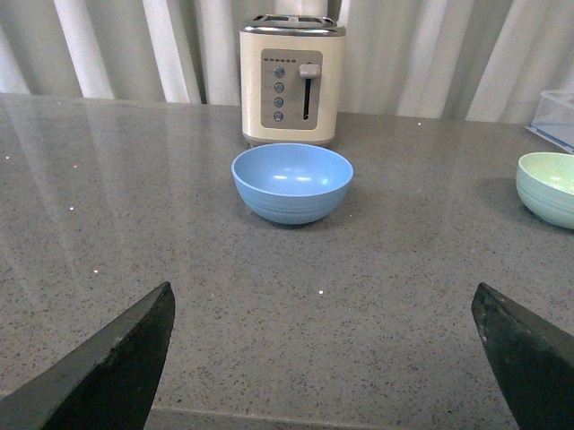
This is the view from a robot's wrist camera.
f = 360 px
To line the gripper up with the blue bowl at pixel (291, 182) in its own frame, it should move 1 millimetre left and 122 millimetres down.
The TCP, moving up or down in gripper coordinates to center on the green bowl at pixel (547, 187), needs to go 96 millimetres down.
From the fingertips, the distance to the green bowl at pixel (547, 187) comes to 408 millimetres.
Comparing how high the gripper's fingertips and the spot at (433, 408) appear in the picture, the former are higher.
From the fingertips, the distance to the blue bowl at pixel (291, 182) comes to 374 millimetres.
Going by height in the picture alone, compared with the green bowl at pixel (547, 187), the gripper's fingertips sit lower.
